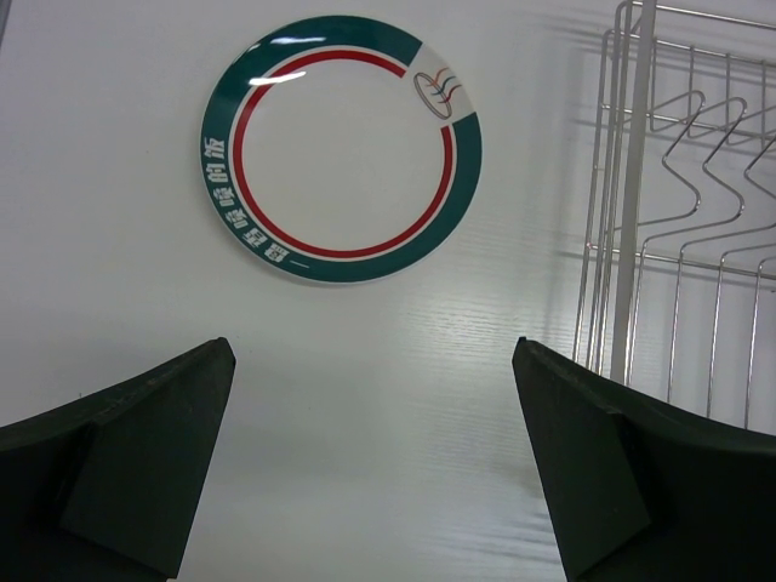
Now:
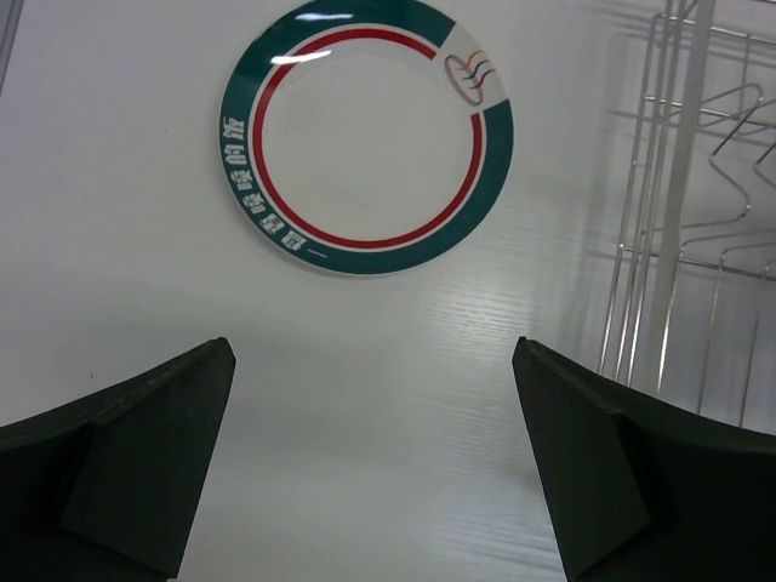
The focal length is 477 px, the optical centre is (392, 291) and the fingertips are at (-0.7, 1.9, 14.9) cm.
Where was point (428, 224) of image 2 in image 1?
[405, 232]
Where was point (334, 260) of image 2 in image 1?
[316, 270]
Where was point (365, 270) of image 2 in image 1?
[347, 279]
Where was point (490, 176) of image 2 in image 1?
[462, 185]
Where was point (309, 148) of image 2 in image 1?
[288, 164]
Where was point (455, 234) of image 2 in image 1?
[431, 241]
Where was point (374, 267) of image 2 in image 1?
[355, 275]
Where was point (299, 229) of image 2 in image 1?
[281, 242]
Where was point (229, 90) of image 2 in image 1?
[209, 111]
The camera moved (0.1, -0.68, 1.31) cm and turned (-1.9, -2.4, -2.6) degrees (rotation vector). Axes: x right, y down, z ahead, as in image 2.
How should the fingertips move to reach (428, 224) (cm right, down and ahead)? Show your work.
Match in image 1: (405, 232)
Lens distortion: small
Without the rotation = (405, 232) rotated by (1.9, 2.4, 2.6) degrees = (428, 217)
Shift in y = 217 - 224 = -7 px, too small to triangulate
Depth by eye ~ 32.7 cm
Right of the camera = (x - centre x) * depth / focal length = (428 - 392) * 32.7 / 477 = 2.5 cm
Down from the camera = (y - centre y) * depth / focal length = (224 - 291) * 32.7 / 477 = -4.6 cm
Offset = (right, down, depth) - fingertips = (2.5, -4.6, 32.7) - (-0.7, 1.9, 14.9) = (3.2, -6.5, 17.8) cm
Between the fingers? no
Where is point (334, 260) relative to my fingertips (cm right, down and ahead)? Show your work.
Match in image 1: (316, 270)
Lens distortion: small
Without the rotation = (316, 270) rotated by (1.9, 2.4, 2.6) degrees = (338, 251)
Shift in y = 251 - 260 = -9 px, too small to triangulate
Depth by eye ~ 31.6 cm
Right of the camera = (x - centre x) * depth / focal length = (334 - 392) * 31.6 / 477 = -3.8 cm
Down from the camera = (y - centre y) * depth / focal length = (260 - 291) * 31.6 / 477 = -2.1 cm
Offset = (right, down, depth) - fingertips = (-3.8, -2.1, 31.6) - (-0.7, 1.9, 14.9) = (-3.1, -4.0, 16.7) cm
Between the fingers? no
